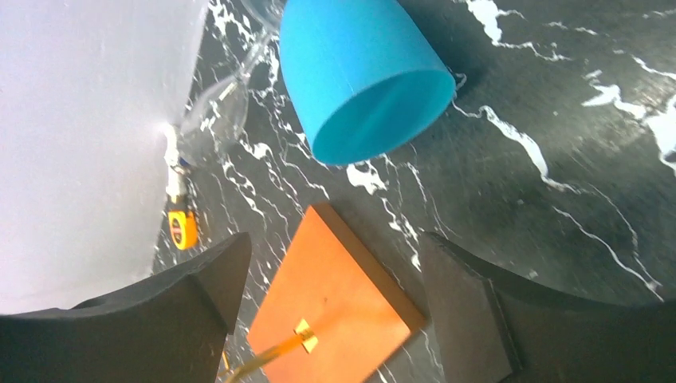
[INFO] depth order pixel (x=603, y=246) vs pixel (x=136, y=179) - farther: pixel (x=136, y=179)
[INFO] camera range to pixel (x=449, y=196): 0.210m
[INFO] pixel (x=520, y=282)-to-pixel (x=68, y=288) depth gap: 0.537m
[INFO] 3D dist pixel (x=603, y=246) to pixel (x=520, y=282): 0.102m
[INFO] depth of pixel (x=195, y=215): 0.502m
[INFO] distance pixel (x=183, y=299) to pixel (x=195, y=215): 0.449m
